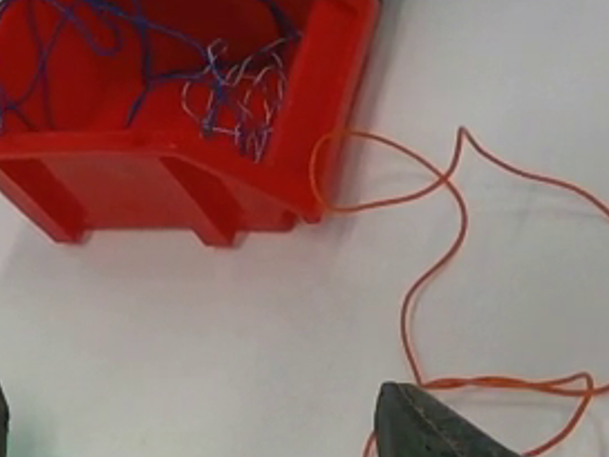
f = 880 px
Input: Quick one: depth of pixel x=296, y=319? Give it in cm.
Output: 36.2 cm
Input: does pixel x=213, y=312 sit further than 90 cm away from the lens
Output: no
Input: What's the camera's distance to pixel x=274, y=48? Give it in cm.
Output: 43.7 cm
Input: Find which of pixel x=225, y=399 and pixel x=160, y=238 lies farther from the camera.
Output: pixel x=160, y=238
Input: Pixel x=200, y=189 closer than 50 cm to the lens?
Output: yes
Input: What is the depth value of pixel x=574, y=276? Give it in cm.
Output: 32.8 cm
